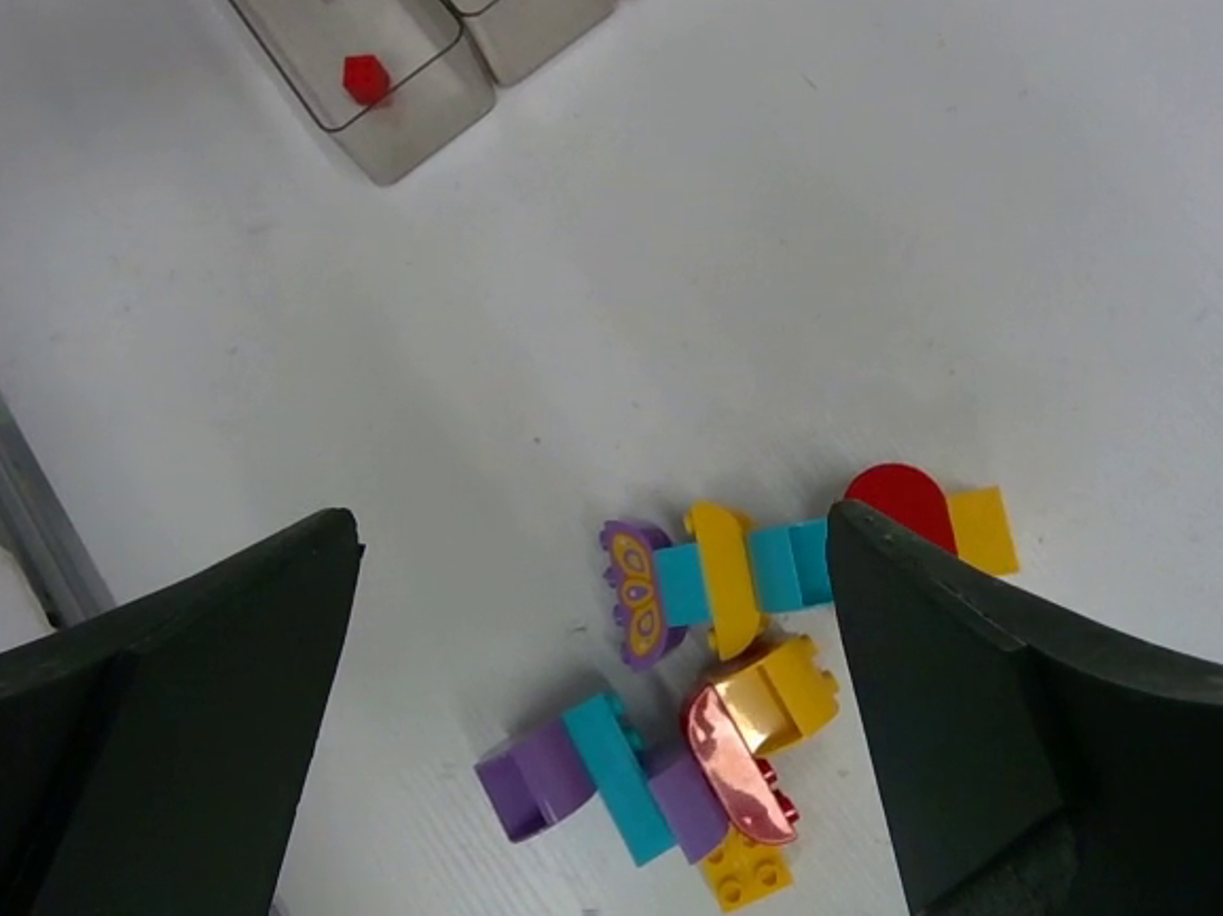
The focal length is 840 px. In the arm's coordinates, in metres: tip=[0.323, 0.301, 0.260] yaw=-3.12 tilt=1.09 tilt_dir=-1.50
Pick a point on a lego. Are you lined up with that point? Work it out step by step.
Lego: pixel (980, 523)
Where the gripper would land if lowered vertically: (658, 564)
Error right in the picture ≈ 0.118 m
Error up in the picture ≈ 0.011 m
Picture right, in the arm's axes = (cos(yaw), sin(yaw)) = (cos(-3.12), sin(-3.12)) = (-1.000, -0.022)
Picture up, in the arm's axes = (-sin(yaw), cos(yaw)) = (0.022, -1.000)
Move = error right · picture right + error up · picture up = 0.118 · (-1.000, -0.022) + 0.011 · (0.022, -1.000) = (-0.118, -0.014) m
Goal = tip + move = (0.323, 0.301) + (-0.118, -0.014) = (0.205, 0.287) m
Distance to move = √((-0.118)² + (-0.014)²) = 0.119 m
Lined up (within 0.02 m)? 0.119 ≥ 0.02, so no
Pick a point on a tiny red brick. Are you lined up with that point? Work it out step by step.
Tiny red brick: pixel (364, 70)
Where the gripper would land if lowered vertically: (658, 564)
Error right in the picture ≈ -0.141 m
Error up in the picture ≈ 0.241 m
Picture right, in the arm's axes = (cos(yaw), sin(yaw)) = (cos(-3.12), sin(-3.12)) = (-1.000, -0.022)
Picture up, in the arm's axes = (-sin(yaw), cos(yaw)) = (0.022, -1.000)
Move = error right · picture right + error up · picture up = -0.141 · (-1.000, -0.022) + 0.241 · (0.022, -1.000) = (0.146, -0.238) m
Goal = tip + move = (0.323, 0.301) + (0.146, -0.238) = (0.469, 0.063) m
Distance to move = √(0.146² + (-0.238)²) = 0.279 m
Lined up (within 0.02 m)? 0.279 ≥ 0.02, so no
